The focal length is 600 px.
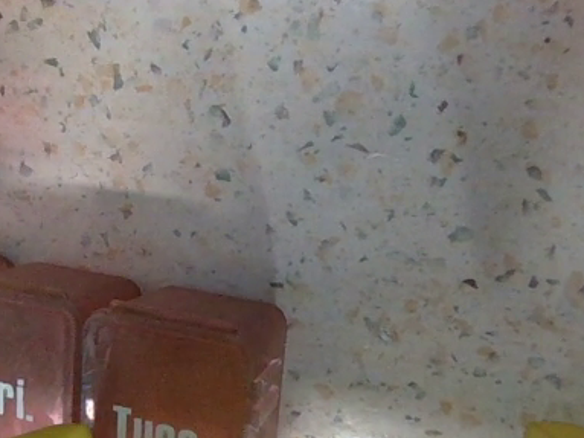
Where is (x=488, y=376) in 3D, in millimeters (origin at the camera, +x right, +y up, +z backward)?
(33, -26, -98)

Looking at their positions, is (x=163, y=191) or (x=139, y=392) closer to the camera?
(x=139, y=392)

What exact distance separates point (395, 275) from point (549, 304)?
2.5cm

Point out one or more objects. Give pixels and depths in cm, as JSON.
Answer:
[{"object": "maroon containers", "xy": [182, 423], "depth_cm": 8.8}]

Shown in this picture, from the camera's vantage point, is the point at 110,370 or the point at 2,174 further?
the point at 2,174

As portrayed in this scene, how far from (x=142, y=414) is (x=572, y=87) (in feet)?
0.27

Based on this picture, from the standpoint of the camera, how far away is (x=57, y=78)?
0.12 meters

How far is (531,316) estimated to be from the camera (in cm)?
9.5

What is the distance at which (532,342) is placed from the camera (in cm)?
9.6

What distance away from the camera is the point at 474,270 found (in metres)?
0.10

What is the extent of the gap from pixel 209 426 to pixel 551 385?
5.5cm

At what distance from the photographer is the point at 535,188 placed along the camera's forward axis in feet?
0.31

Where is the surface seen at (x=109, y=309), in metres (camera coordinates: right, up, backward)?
(-0.029, -0.014, -0.095)

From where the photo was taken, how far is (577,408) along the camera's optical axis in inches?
3.73

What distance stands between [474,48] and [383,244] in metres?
0.04

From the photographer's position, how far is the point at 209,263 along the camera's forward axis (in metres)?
0.11

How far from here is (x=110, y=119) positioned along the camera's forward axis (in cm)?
11.3
